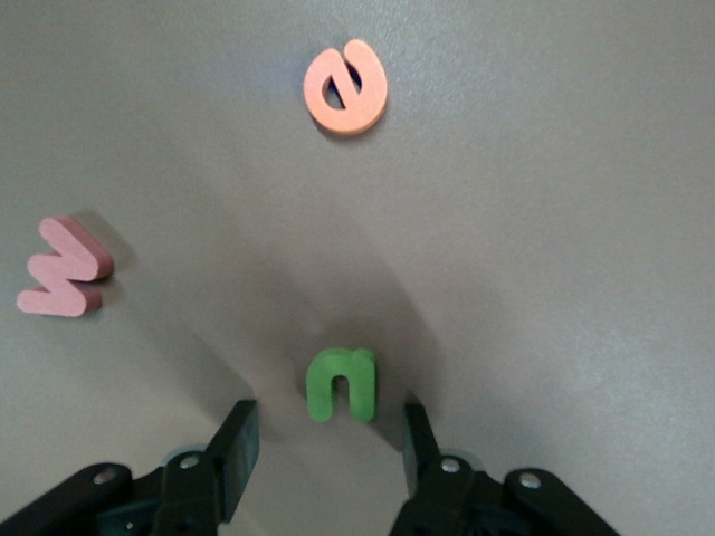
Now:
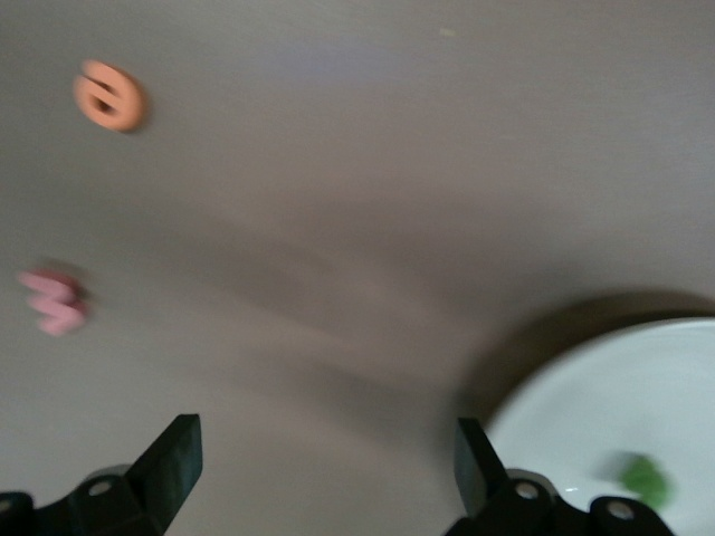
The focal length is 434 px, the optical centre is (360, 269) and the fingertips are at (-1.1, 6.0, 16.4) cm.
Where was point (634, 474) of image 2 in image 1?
out of view
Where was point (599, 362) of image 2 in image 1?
out of view
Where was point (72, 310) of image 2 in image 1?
[75, 292]
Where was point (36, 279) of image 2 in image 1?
[60, 232]
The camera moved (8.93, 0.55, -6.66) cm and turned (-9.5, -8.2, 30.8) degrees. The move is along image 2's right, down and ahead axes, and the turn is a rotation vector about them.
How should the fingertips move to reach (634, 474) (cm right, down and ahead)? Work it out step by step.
Match in image 1: out of view, so can't triangulate
Depth by eye ≈ 24.3 cm
Right of the camera ≈ 15.5 cm
Down from the camera ≈ 11.6 cm
From the fingertips = (right, down, depth) - fingertips = (15.5, 11.6, 24.3) - (-1.1, 6.0, 16.4) = (16.6, 5.6, 7.9) cm
Would the fingertips close on that exact spot? no
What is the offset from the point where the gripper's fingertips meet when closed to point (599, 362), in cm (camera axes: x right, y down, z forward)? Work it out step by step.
Match in image 1: out of view, so can't triangulate
Depth by eye ≈ 21.5 cm
Right of the camera ≈ 12.0 cm
Down from the camera ≈ 4.6 cm
From the fingertips = (right, down, depth) - fingertips = (12.0, 4.6, 21.5) - (-1.1, 6.0, 16.4) = (13.1, -1.4, 5.1) cm
Would the fingertips close on that exact spot? no
